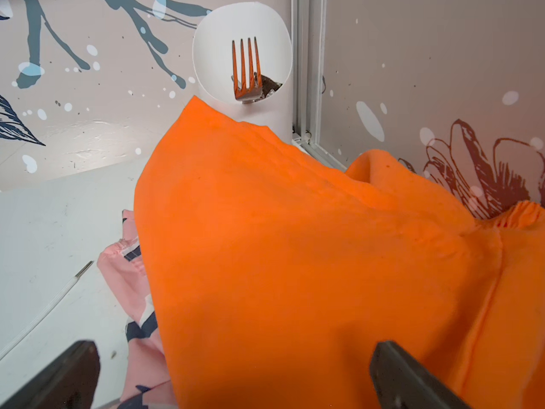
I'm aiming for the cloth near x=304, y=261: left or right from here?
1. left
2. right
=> 2.
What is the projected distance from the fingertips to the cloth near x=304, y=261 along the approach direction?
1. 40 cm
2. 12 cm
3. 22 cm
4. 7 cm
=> 4.
